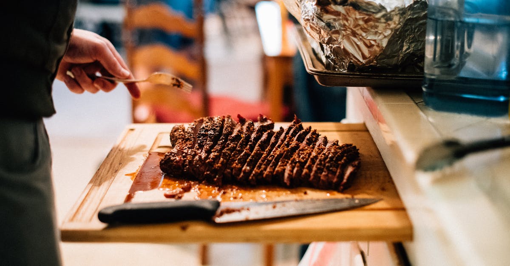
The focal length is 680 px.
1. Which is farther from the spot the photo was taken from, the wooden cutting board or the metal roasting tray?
The metal roasting tray
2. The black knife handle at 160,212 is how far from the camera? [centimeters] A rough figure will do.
77 centimeters
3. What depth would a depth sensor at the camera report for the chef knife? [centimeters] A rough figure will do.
79 centimeters
